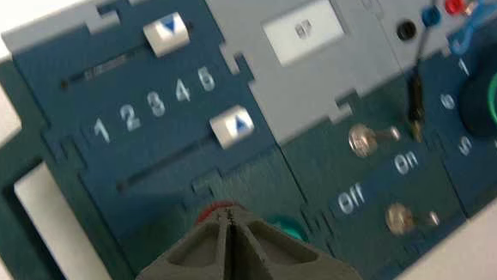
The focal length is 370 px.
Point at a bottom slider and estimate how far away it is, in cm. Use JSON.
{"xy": [231, 126], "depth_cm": 19.6}
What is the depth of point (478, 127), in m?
0.24
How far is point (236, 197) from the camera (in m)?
0.20
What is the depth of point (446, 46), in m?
0.24
